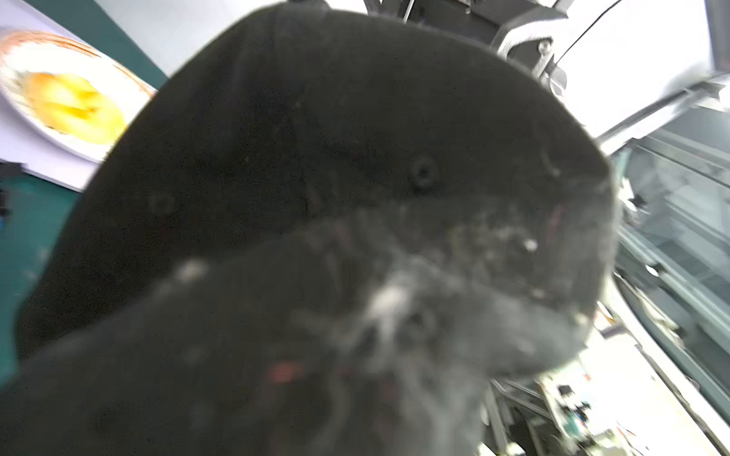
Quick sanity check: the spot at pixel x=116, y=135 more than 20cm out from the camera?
yes
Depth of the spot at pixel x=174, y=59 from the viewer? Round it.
67cm
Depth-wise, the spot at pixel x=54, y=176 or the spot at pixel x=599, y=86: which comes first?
the spot at pixel x=54, y=176
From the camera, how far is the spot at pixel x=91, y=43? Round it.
52cm
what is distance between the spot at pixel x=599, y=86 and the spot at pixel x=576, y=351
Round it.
82cm
